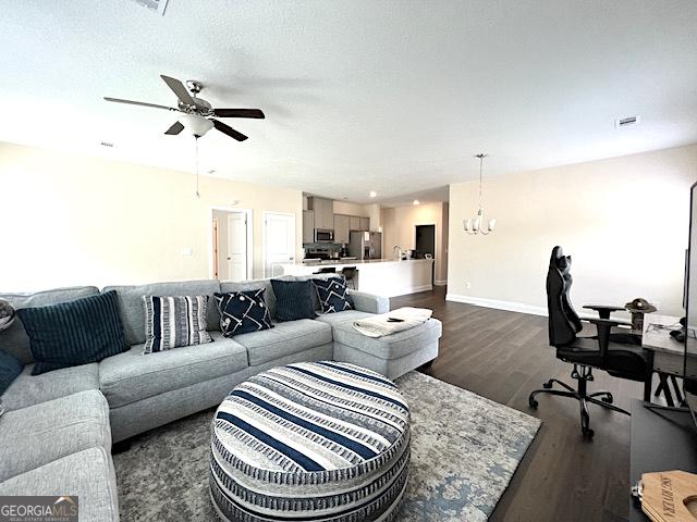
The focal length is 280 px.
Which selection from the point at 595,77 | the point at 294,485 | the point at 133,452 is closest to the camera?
the point at 294,485

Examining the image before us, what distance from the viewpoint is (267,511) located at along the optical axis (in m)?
1.06

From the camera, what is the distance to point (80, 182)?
439 centimetres

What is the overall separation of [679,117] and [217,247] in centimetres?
810

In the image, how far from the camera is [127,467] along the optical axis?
1.60m

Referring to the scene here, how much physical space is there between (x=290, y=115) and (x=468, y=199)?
4381 millimetres

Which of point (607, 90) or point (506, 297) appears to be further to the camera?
point (506, 297)

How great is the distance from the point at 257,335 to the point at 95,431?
126 centimetres

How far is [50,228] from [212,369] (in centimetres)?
426

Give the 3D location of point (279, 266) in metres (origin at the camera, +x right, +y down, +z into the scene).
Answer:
(-1.65, 0.14, 6.71)

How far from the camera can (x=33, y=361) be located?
1.87 m

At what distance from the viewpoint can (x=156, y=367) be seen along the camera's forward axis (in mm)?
1828

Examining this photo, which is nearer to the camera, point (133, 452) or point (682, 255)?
point (133, 452)

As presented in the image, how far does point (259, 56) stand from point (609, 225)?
5434 mm

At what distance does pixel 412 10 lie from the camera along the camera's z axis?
5.37 feet

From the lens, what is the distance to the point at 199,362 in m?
1.98

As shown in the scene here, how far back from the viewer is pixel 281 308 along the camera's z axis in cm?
292

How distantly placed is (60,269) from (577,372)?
6697 millimetres

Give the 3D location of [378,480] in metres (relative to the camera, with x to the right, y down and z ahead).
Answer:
(0.12, 0.89, 1.14)

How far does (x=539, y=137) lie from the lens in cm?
352

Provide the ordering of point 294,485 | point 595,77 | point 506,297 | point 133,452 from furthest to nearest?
point 506,297 → point 595,77 → point 133,452 → point 294,485

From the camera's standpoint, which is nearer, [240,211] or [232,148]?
[232,148]

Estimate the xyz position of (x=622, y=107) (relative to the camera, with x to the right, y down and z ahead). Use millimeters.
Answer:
(2653, -1493, 2727)
